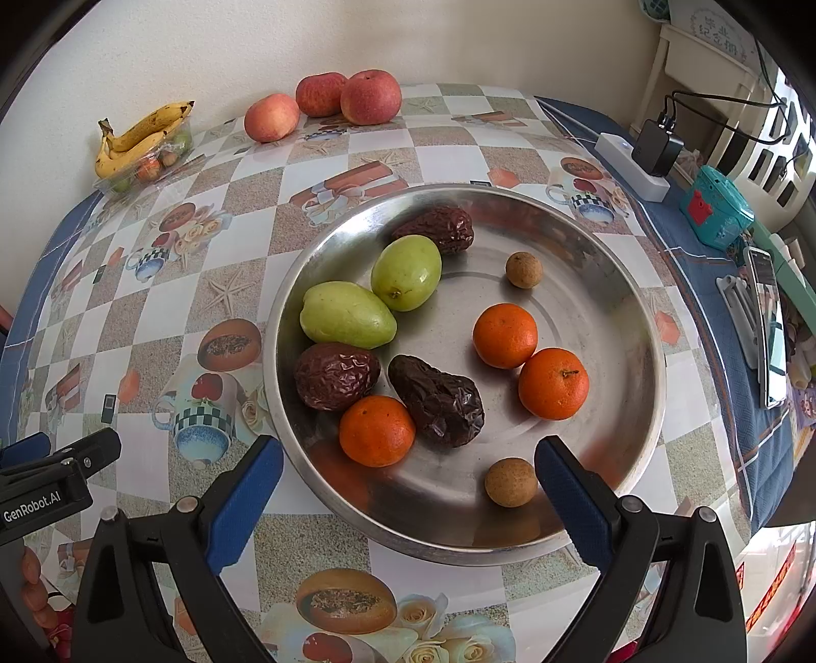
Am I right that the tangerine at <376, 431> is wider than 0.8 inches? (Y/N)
Y

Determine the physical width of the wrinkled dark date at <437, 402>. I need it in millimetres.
roughly 31 millimetres

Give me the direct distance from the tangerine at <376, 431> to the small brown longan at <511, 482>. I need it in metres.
roughly 0.065 metres

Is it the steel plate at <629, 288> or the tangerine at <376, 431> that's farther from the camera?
the steel plate

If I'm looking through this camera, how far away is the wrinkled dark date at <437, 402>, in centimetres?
roughly 13.0 centimetres

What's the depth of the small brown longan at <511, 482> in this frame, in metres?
roughly 0.127 metres

